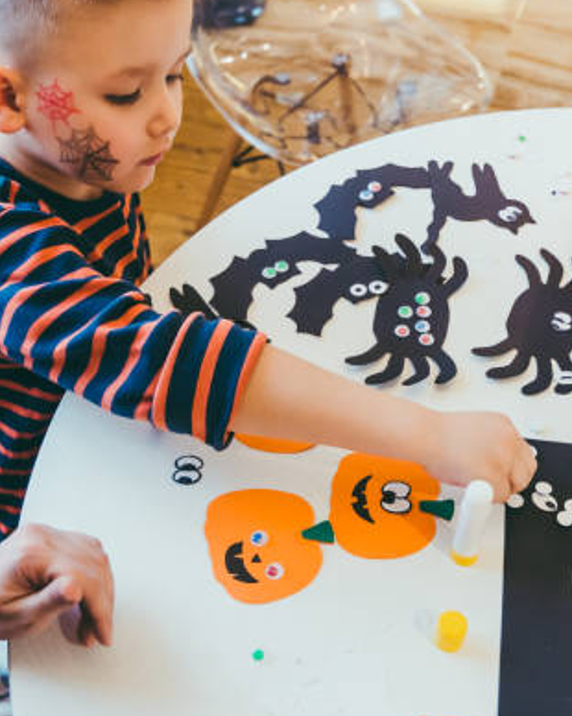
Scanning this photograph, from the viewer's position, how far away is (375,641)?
646mm

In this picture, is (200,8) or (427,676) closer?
(427,676)

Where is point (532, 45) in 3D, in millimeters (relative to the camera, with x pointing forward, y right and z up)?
(2490, 654, 828)

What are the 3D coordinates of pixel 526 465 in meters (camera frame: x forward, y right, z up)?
(0.74, 0.19, -0.09)

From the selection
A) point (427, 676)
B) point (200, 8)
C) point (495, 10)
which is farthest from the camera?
point (495, 10)

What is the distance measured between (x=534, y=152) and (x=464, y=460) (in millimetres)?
485

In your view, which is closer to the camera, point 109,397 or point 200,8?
point 109,397

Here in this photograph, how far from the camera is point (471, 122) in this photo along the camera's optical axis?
110cm

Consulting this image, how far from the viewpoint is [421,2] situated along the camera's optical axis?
8.56 ft

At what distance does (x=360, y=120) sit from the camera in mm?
1585

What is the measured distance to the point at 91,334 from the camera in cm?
73

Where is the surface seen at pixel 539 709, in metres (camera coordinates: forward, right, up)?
(0.61, 0.17, -0.24)

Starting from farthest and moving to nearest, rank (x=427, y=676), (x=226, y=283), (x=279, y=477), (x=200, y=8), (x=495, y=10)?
1. (x=495, y=10)
2. (x=200, y=8)
3. (x=226, y=283)
4. (x=279, y=477)
5. (x=427, y=676)

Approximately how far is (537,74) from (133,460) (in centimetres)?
198

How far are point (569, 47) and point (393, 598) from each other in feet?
7.16

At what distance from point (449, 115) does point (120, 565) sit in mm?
1143

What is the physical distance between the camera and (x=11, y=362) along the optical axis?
85 cm

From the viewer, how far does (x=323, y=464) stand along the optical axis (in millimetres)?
760

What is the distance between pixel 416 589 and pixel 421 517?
0.21 feet

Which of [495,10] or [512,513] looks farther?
[495,10]

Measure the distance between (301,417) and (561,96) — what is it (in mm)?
1847

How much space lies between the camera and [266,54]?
169 cm

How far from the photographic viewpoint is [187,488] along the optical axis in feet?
2.42
